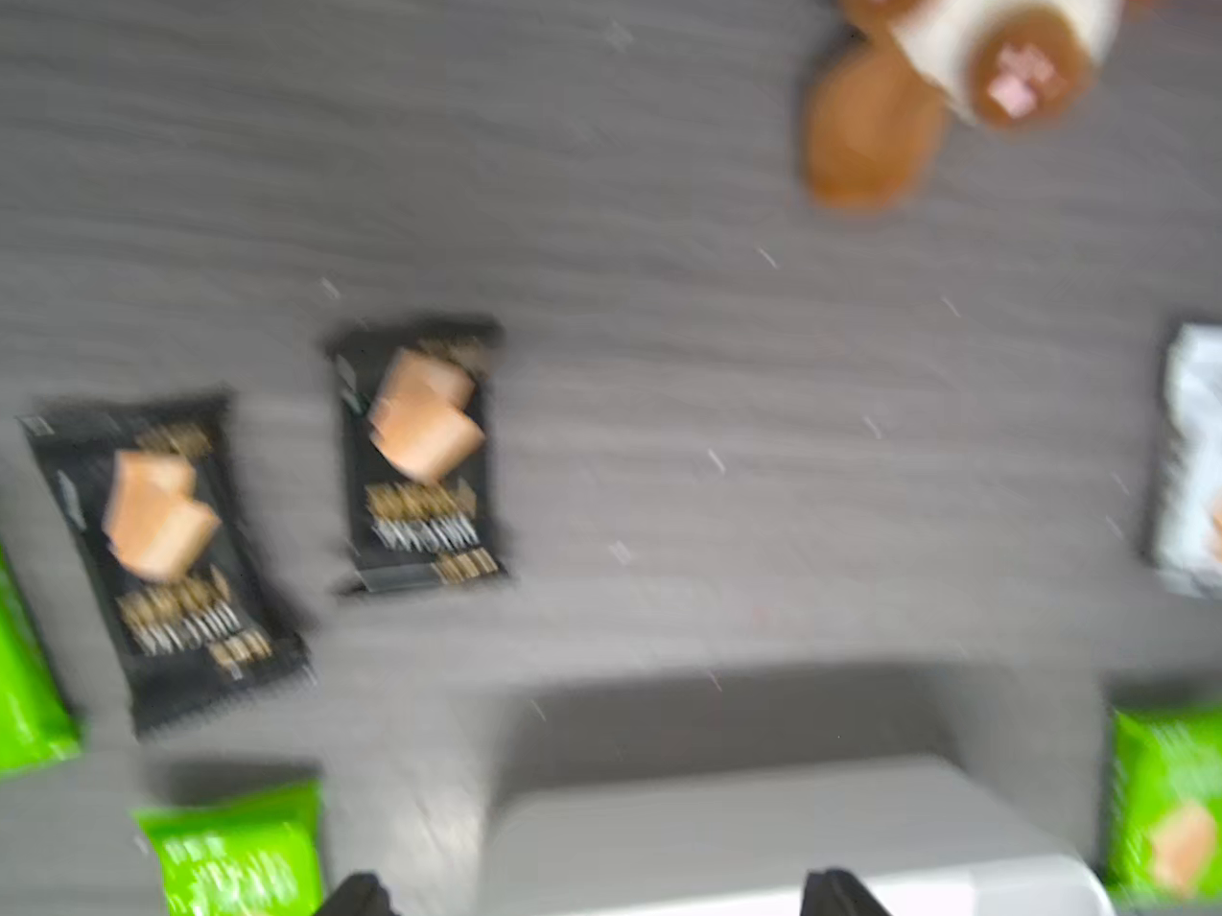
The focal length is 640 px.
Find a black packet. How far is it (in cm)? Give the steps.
Pixel: (200, 630)
Edges: (124, 405), (232, 698)
Size in pixels = sqrt((232 - 124)^2 + (698 - 405)^2) = 312 px
Actual size: about 8.8 cm
Depth = focal length * actual size / size in pixels = 640 * 8.8 / 312 = 18.1 cm
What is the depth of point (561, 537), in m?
0.210
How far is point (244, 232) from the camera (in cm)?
18.9
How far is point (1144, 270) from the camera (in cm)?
22.2
